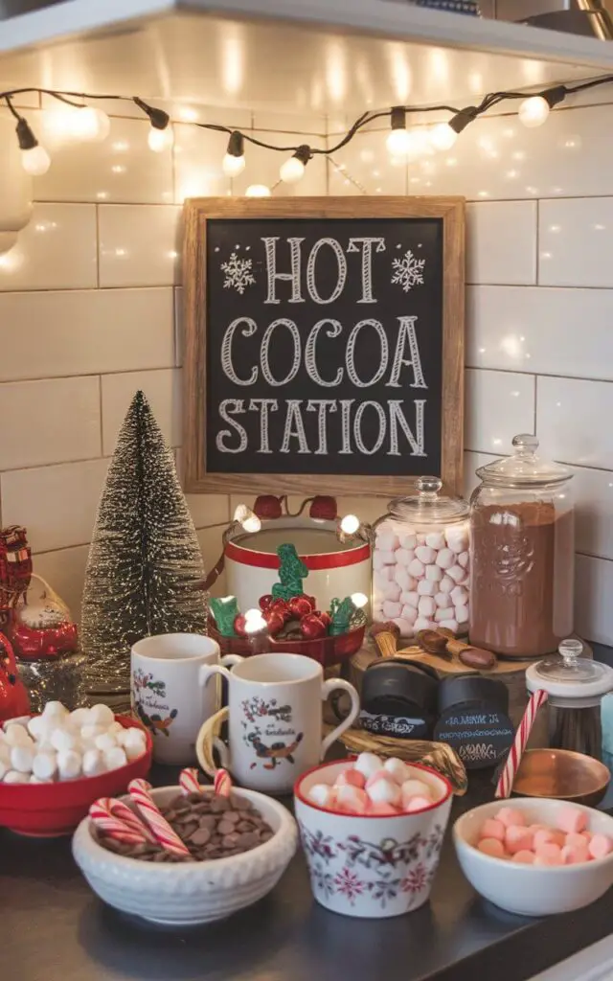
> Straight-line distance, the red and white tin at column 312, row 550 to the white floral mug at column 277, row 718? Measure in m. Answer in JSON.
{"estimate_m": 0.36}
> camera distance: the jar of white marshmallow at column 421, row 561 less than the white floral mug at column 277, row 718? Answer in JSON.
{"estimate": false}
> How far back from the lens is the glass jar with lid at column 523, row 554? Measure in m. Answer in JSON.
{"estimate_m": 1.78}
